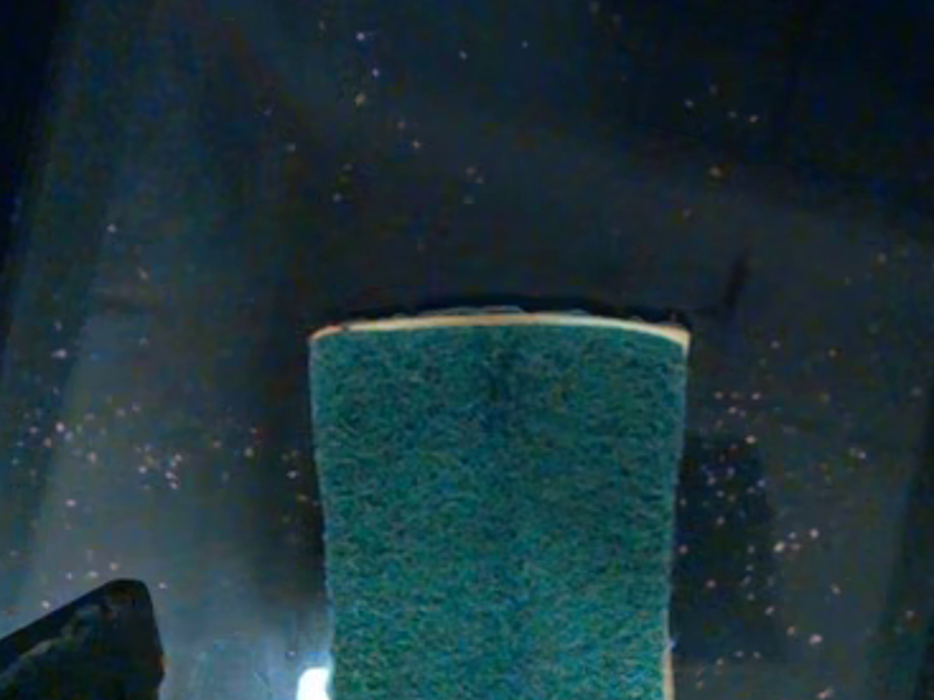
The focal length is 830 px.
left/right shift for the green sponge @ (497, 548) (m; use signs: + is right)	-0.006
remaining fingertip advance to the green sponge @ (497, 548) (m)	0.030
